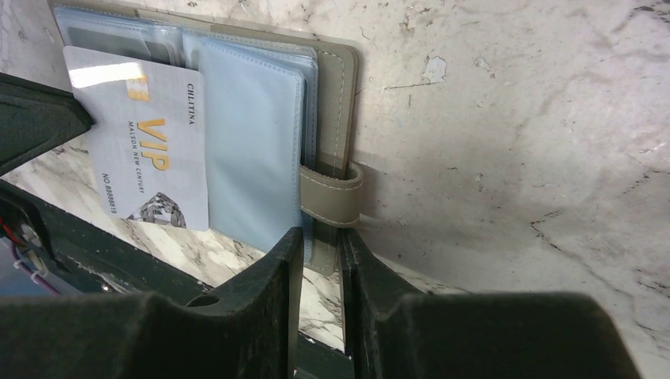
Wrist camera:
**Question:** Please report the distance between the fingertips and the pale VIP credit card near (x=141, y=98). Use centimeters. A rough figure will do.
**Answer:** 9 cm.

